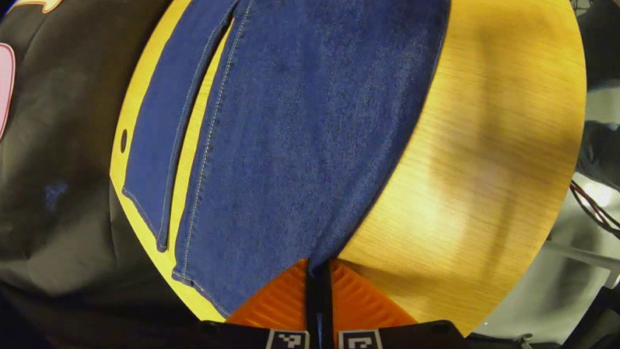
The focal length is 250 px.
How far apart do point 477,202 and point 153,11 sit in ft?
2.581

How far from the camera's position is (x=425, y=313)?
0.354 ft

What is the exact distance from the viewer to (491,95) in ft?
0.307

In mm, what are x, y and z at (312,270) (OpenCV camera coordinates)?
(1, 61, 130)

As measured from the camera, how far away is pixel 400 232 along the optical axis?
4.72 inches

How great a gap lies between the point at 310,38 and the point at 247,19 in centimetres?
9.5

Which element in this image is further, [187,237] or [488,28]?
[187,237]

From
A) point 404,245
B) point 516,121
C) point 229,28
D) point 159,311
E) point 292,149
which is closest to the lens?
point 516,121

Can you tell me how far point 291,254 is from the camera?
152 mm

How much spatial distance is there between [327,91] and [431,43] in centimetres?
7.0

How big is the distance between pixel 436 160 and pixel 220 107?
18.0cm

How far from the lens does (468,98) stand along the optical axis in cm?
10.1

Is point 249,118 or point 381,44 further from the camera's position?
point 249,118

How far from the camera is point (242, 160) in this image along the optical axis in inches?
7.21

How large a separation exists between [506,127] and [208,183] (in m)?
0.221

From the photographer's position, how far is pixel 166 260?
0.274 m

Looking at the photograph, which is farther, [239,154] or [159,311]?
[159,311]

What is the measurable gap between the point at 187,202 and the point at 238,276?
0.331 ft

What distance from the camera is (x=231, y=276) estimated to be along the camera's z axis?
0.605 feet

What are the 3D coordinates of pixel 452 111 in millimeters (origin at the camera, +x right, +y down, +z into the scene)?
(71, -35, 106)

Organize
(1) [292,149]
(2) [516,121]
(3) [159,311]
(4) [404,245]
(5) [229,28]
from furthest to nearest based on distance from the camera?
(3) [159,311] > (5) [229,28] > (1) [292,149] > (4) [404,245] > (2) [516,121]

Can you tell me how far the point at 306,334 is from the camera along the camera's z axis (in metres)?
0.067

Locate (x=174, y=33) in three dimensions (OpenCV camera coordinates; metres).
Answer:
(-0.248, -0.279, 0.327)
